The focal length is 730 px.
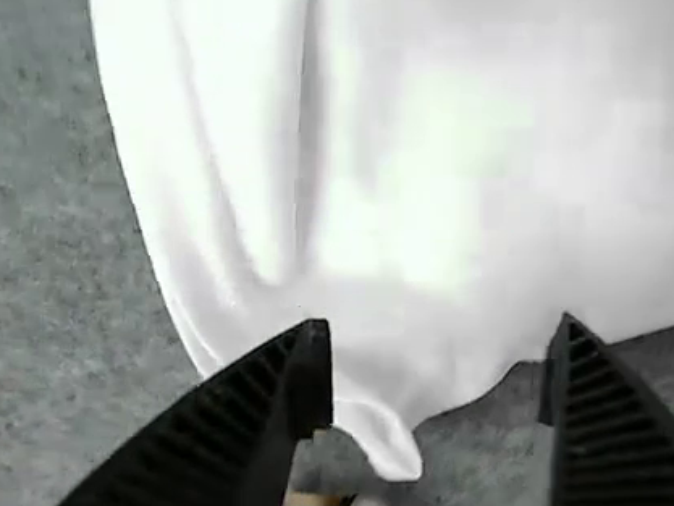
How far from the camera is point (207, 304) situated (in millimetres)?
217

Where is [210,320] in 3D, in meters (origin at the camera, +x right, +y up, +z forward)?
(-0.037, -0.020, 0.219)

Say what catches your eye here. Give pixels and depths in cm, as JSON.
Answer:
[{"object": "white shirt", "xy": [508, 84], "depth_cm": 17.3}]

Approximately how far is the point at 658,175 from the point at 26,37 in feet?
0.525

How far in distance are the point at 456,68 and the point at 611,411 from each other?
96mm

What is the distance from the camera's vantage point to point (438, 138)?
0.595 feet

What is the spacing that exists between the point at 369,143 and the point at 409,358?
71 millimetres

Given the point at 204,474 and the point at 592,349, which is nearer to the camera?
the point at 204,474

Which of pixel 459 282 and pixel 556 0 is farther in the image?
pixel 459 282

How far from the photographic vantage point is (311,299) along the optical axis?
0.213 metres

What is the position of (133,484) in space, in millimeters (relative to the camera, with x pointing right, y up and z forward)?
(-25, -28, 92)

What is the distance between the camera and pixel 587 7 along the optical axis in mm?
163

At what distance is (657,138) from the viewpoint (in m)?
0.180

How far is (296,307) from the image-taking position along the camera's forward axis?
0.706ft

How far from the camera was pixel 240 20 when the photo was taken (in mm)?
162

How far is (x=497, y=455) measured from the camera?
0.814 ft

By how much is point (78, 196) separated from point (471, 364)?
12.3cm

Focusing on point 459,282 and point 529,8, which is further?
point 459,282
